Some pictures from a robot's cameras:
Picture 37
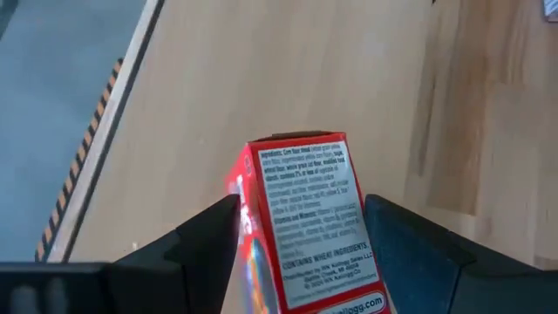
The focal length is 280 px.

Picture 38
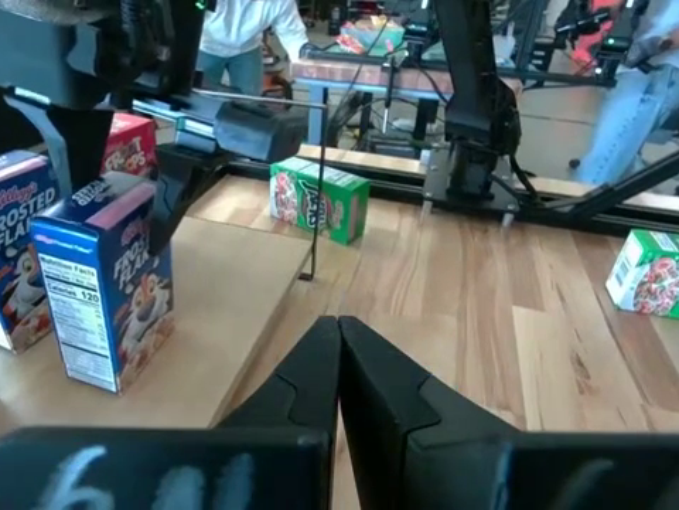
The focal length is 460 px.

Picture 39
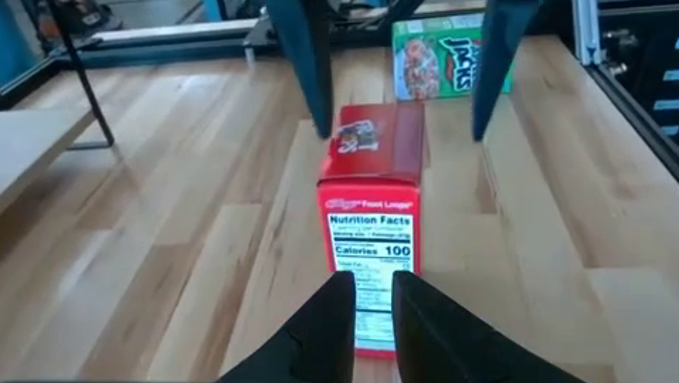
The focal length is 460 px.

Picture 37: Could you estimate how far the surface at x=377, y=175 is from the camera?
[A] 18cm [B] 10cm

A

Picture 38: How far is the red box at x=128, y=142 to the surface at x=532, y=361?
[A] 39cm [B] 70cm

A

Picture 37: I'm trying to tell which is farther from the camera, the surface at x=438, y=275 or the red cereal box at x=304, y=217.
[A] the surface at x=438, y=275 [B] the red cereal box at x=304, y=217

B

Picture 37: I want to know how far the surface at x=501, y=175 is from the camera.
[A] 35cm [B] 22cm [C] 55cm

B

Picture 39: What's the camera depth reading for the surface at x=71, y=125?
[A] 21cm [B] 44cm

B

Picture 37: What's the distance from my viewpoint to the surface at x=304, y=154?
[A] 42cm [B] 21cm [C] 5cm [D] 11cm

D

